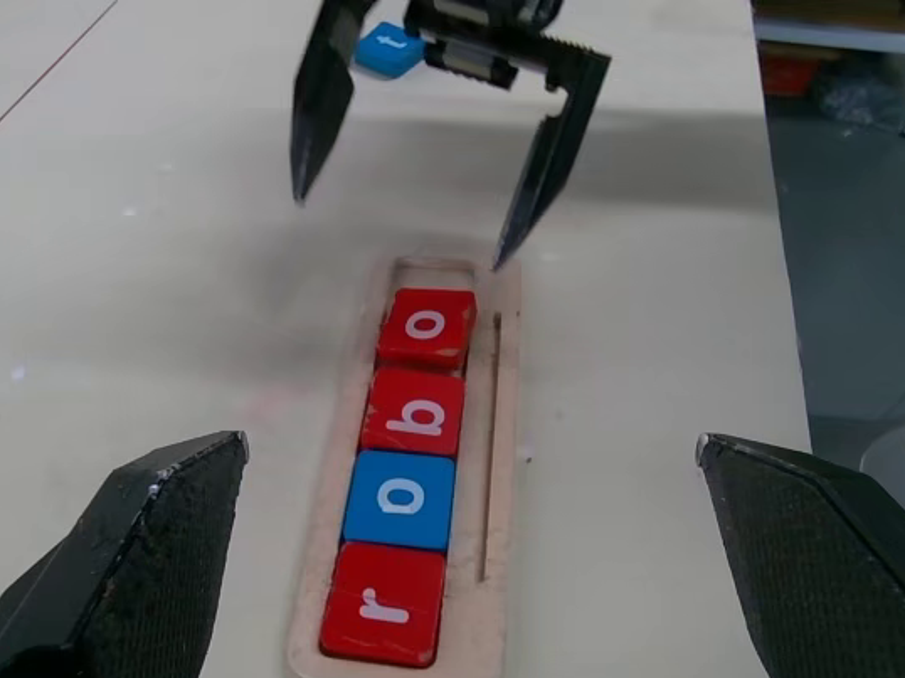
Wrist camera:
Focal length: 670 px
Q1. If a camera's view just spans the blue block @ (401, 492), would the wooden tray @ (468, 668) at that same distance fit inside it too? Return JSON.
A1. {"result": "no"}

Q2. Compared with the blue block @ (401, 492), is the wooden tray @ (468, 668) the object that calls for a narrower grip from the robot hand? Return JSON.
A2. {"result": "no"}

